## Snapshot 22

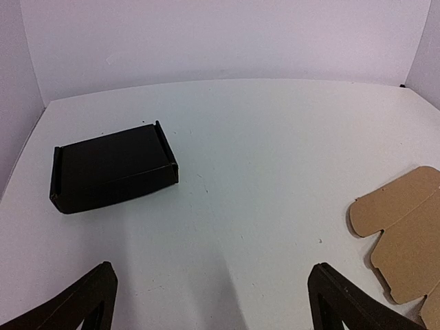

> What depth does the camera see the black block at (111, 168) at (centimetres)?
~22.1 centimetres.
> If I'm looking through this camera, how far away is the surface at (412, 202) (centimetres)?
~23.3 centimetres.
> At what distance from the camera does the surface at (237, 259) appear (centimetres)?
~18.6 centimetres.
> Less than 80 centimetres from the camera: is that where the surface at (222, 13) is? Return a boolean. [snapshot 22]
True
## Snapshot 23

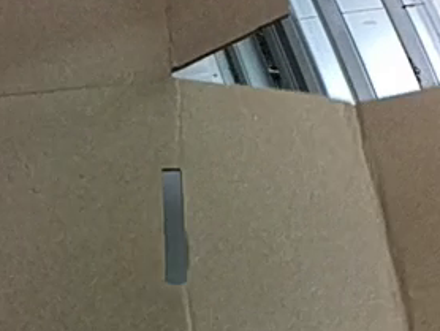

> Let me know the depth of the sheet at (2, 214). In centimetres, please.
~12.8 centimetres.
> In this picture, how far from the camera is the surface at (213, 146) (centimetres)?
~13.9 centimetres.
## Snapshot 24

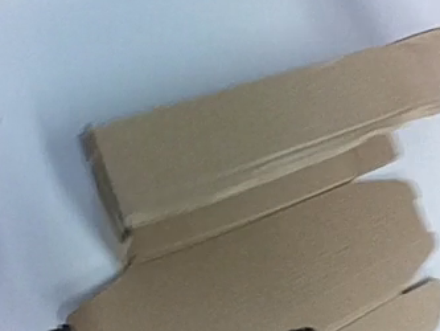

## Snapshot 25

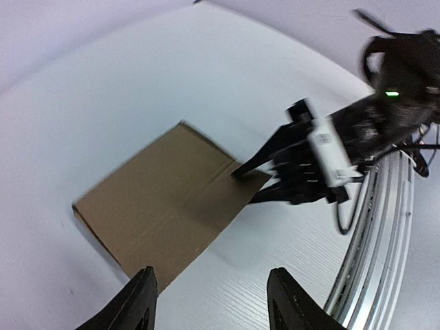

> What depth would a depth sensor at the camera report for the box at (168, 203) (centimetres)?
~24.9 centimetres.
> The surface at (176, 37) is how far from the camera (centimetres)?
~54.6 centimetres.
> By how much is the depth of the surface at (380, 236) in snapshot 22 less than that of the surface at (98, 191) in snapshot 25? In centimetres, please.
5.0 centimetres.
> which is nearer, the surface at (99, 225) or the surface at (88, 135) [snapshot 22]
The surface at (99, 225).
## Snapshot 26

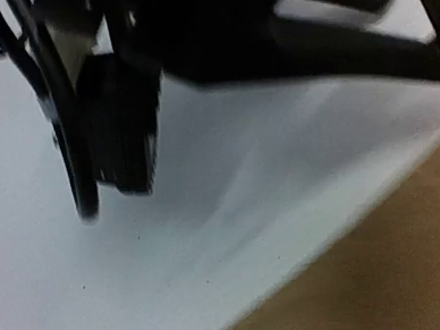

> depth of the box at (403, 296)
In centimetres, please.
~14.2 centimetres.
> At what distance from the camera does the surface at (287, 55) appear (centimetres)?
~7.8 centimetres.
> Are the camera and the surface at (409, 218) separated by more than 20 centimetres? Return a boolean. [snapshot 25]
True
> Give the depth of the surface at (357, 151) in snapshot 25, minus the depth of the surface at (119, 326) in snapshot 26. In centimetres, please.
-6.9 centimetres.
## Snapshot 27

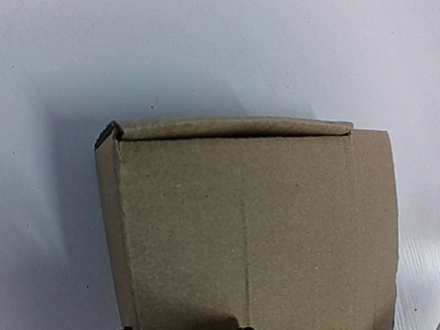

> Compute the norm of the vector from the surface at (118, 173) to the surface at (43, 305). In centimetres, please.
~7.5 centimetres.
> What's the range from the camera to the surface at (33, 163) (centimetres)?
~10.9 centimetres.
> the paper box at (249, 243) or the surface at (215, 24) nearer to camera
The paper box at (249, 243).
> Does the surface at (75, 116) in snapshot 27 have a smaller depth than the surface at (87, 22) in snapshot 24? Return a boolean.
True
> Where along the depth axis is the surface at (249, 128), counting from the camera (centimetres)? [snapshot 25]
~39.4 centimetres.
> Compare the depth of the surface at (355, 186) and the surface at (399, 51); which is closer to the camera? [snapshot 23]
The surface at (355, 186).
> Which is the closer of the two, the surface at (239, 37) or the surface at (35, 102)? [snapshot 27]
The surface at (35, 102).
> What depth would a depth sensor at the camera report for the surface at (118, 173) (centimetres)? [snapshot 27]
~7.9 centimetres.
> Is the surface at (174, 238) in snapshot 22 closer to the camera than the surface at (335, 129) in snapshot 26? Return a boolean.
False
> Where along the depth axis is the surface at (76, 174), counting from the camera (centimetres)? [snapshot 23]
~13.4 centimetres.
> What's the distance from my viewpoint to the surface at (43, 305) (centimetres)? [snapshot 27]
~10.5 centimetres.
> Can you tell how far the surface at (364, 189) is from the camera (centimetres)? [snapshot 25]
~35.7 centimetres.
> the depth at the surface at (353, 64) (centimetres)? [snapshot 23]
~18.9 centimetres.
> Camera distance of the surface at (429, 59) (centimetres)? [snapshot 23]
~19.5 centimetres.
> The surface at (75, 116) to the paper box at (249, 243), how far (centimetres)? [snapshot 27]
~8.5 centimetres.
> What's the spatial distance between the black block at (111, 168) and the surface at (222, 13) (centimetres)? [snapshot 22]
~35.8 centimetres.
